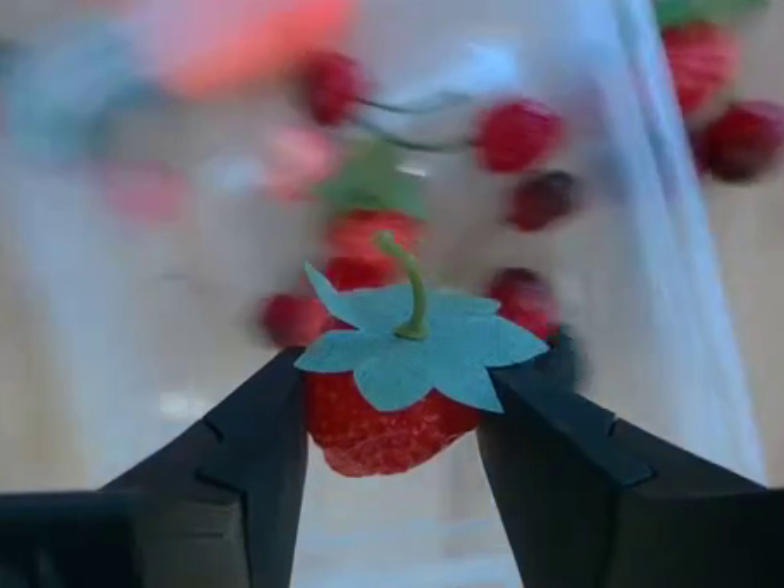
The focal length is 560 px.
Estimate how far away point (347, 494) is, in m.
0.232
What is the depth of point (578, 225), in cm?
18.9
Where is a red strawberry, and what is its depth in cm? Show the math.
Pixel: (703, 50)
Edge pixels: (695, 23), (713, 98)
Apparent span = sqrt((713 - 695)^2 + (98 - 23)^2) = 77 px
Actual span: about 2.2 cm
Distance = focal length * actual span / apparent span = 560 * 2.2 / 77 = 16.0 cm
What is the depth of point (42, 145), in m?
0.238
